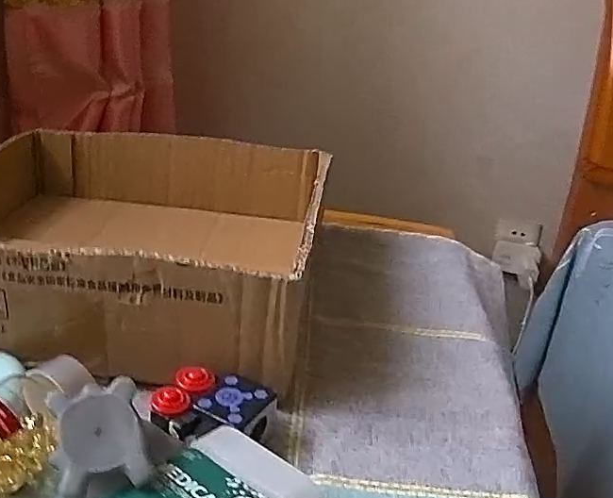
Query: Tell me which of point (550,233) and point (333,267) sits nearer to the lens.
Result: point (333,267)
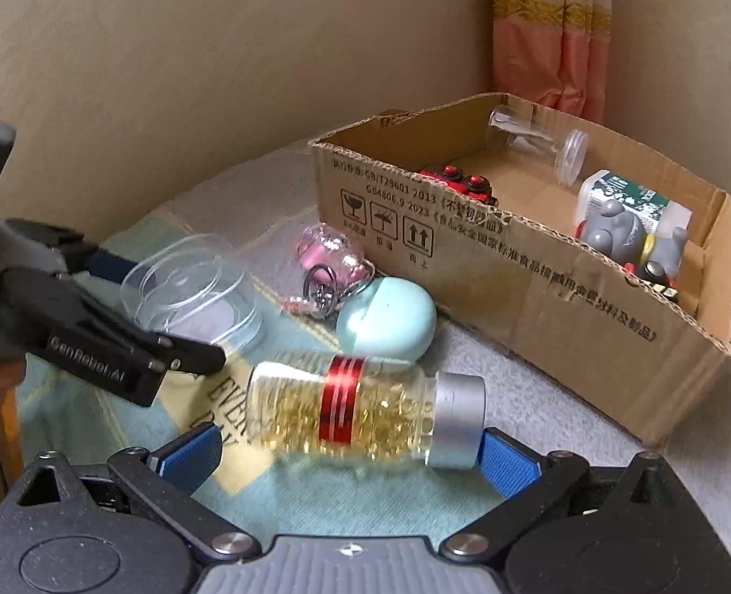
Query: Tell me which of point (495,31) and point (391,517) sits nearer to the lens.
Result: point (391,517)
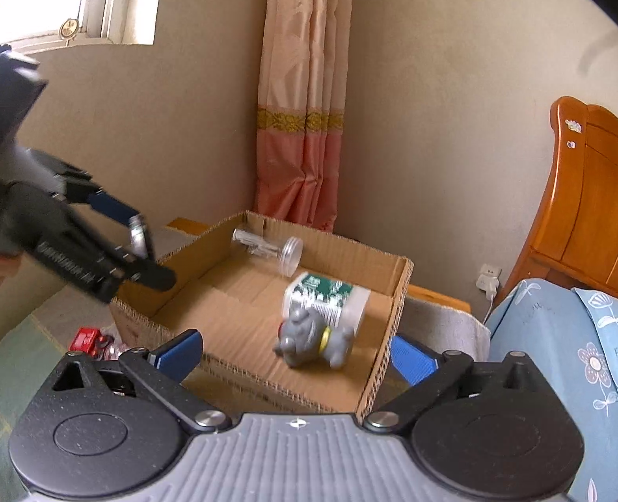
Query: Tell me which of point (322,481) and point (401,80) sits nearer to the lens.
Result: point (322,481)
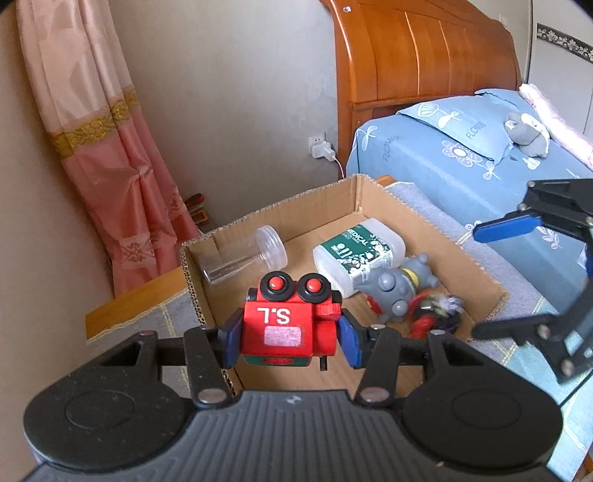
Query: Tell me which of point (367,304) and point (409,377) sits nearer to the lens.
Result: point (409,377)
